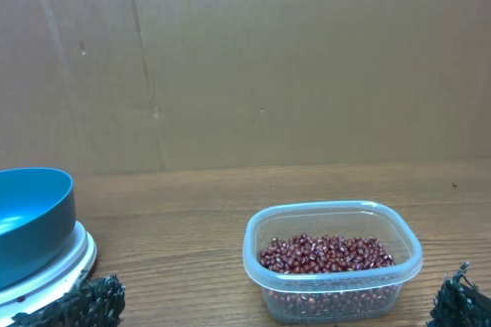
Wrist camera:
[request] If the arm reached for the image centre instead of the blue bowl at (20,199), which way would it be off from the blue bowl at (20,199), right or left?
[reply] right
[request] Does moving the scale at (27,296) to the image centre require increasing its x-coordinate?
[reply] yes
